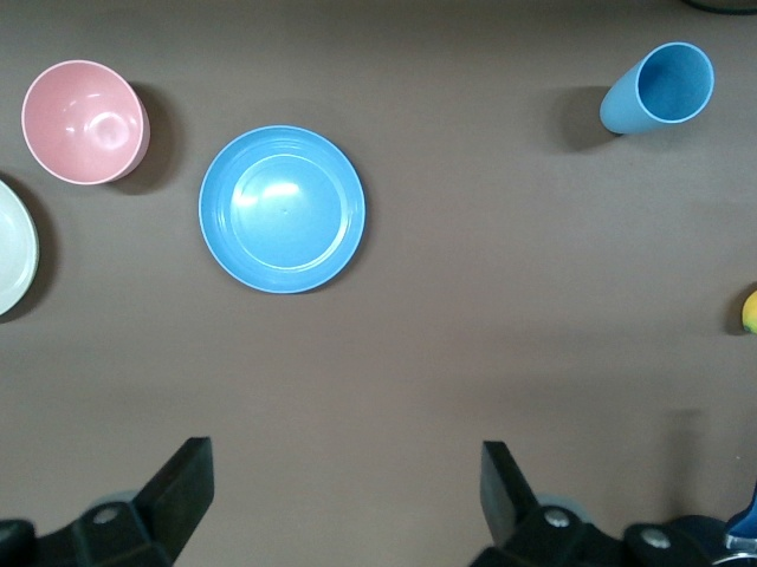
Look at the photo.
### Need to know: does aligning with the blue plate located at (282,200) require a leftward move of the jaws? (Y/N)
Y

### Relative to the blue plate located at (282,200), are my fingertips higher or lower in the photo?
lower

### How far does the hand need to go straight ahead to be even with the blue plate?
0.412 m

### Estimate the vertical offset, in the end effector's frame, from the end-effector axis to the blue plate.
up by 0.117 m

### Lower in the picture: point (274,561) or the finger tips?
point (274,561)

